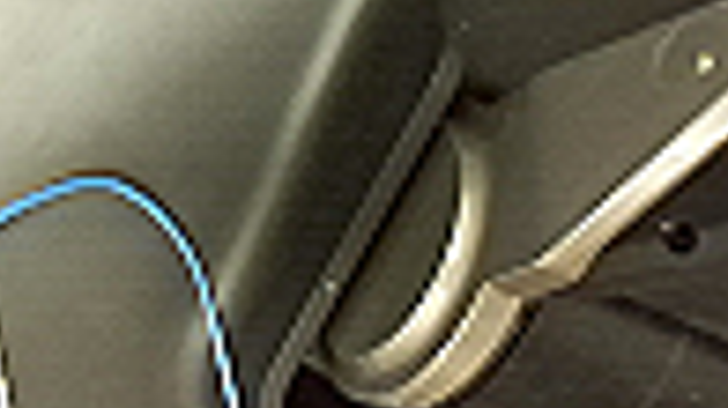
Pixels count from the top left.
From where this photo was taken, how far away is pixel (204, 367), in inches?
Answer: The depth is 11.5 inches.
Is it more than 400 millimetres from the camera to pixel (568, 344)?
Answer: no
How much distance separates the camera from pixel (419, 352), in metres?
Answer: The depth is 0.236 metres.
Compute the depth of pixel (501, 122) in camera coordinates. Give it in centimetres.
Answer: 24.9 centimetres from the camera.
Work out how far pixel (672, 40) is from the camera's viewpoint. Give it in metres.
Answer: Roughly 0.215 metres from the viewpoint.
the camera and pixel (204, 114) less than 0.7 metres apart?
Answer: yes
